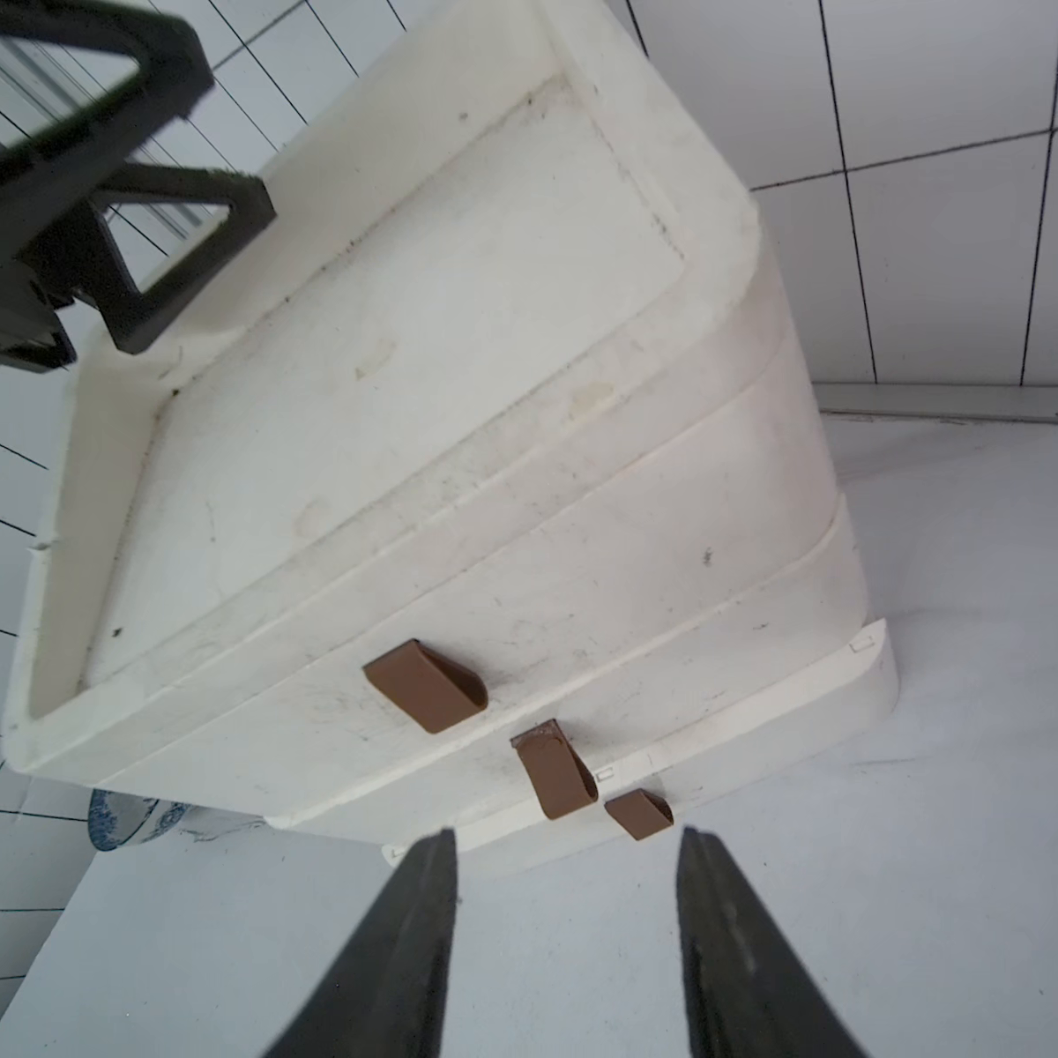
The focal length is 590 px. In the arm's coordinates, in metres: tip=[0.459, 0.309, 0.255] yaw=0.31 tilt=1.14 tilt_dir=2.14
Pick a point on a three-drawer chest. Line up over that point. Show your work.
Three-drawer chest: at (563, 567)
Where the gripper would land: (820, 940)
Offset right in the image ≈ -0.016 m
Offset up in the image ≈ 0.072 m
Image right, in the arm's axes = (cos(yaw), sin(yaw)) = (cos(0.31), sin(0.31)) = (0.952, 0.305)
Image up, in the arm's axes = (-sin(yaw), cos(yaw)) = (-0.305, 0.952)
Move = offset right × image right + offset up × image up = -0.016 × (0.952, 0.305) + 0.072 × (-0.305, 0.952) = (-0.037, 0.064) m
Target = tip + move = (0.459, 0.309) + (-0.037, 0.064) = (0.422, 0.373) m
Length of the move = √((-0.037)² + 0.064²) = 0.074 m
Lined up to begin with (within 0.02 m)? 0.074 ≥ 0.02, so no
